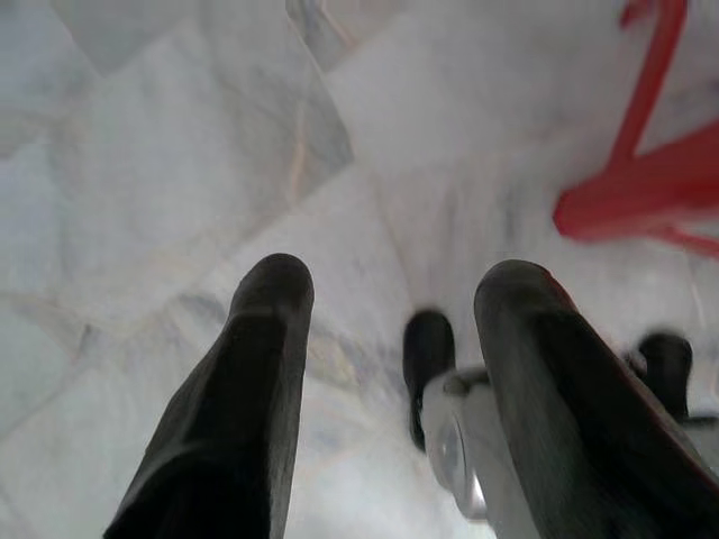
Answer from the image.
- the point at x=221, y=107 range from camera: 26.7 in.
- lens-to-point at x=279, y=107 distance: 26.4 in.
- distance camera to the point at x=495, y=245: 25.5 in.
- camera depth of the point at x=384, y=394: 25.9 in.
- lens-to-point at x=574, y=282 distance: 25.2 in.
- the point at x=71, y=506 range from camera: 27.9 in.
